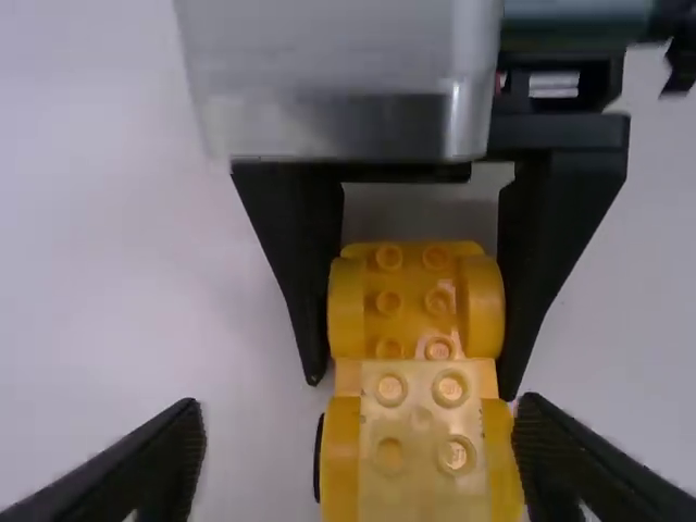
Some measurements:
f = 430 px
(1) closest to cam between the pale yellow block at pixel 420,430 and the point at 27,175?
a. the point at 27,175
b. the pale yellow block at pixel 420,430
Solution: b.
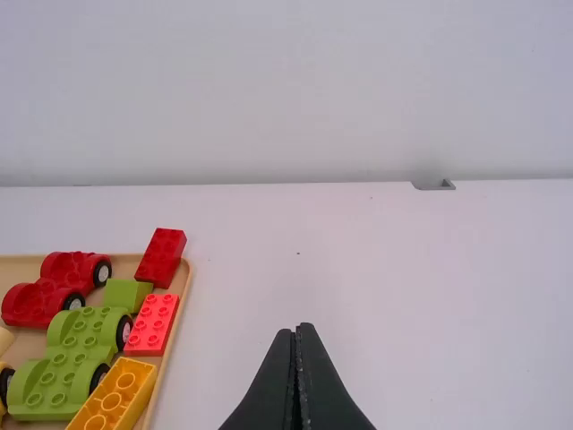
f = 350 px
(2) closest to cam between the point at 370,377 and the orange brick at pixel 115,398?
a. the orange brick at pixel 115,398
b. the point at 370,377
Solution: a.
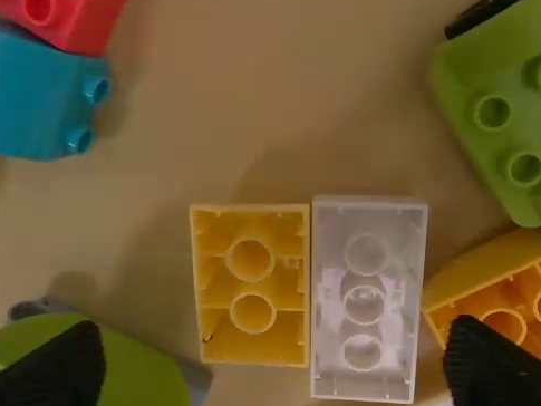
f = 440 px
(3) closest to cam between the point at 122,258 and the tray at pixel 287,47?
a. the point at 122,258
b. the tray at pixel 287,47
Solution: b.
